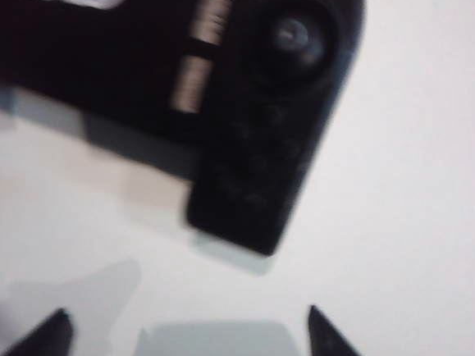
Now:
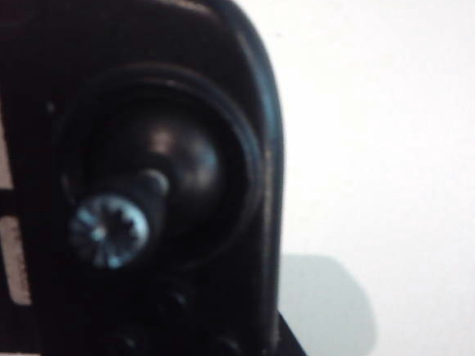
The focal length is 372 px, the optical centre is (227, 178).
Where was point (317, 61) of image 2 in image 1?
[438, 29]
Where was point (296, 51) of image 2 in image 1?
[426, 18]
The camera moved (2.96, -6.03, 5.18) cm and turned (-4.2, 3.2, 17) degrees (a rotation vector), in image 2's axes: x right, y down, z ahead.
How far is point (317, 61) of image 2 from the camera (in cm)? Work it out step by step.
In image 1: (438, 29)
Lens distortion: small
Without the rotation = (438, 29) rotated by (4.2, -3.2, -17) degrees = (362, -53)
Disparity in y = -53 − 61 = -114 px
Pixels from centre = -53 − 178 = -231 px
Depth = (focal length × move down − pixels from centre × move ahead) ÷ disparity = (372 × (-6.03) − (-231) × 5.18) ÷ (-114) = (-2243.16 − (-1196.58)) ÷ (-114) = -1046.58 ÷ (-114) = 9.2 cm
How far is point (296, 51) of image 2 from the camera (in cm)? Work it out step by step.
In image 1: (426, 18)
Lens distortion: small
Without the rotation = (426, 18) rotated by (4.2, -3.2, -17) degrees = (348, -60)
Disparity in y = -60 − 51 = -111 px
Pixels from centre = -60 − 178 = -238 px
Depth = (focal length × move down − pixels from centre × move ahead) ÷ disparity = (372 × (-6.03) − (-238) × 5.18) ÷ (-111) = (-2243.16 − (-1232.84)) ÷ (-111) = -1010.32 ÷ (-111) = 9.1 cm
